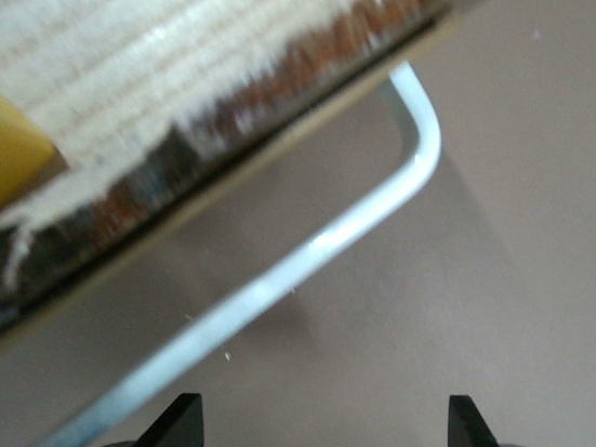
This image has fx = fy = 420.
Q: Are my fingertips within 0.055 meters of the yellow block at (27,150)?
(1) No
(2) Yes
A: 1
